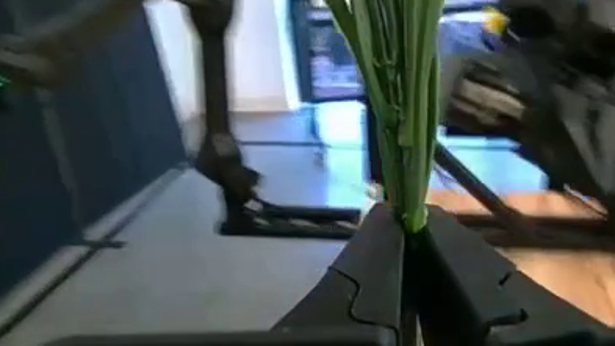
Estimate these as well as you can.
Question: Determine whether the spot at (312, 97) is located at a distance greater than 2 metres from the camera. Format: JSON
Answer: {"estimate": true}

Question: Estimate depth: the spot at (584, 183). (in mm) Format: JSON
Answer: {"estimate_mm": 303}

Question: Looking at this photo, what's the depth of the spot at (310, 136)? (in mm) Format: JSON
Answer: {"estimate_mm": 3653}

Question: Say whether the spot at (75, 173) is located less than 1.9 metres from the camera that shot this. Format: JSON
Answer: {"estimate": false}

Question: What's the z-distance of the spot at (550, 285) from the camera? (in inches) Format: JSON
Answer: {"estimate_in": 26.8}

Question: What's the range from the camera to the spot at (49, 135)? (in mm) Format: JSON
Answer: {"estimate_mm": 2426}

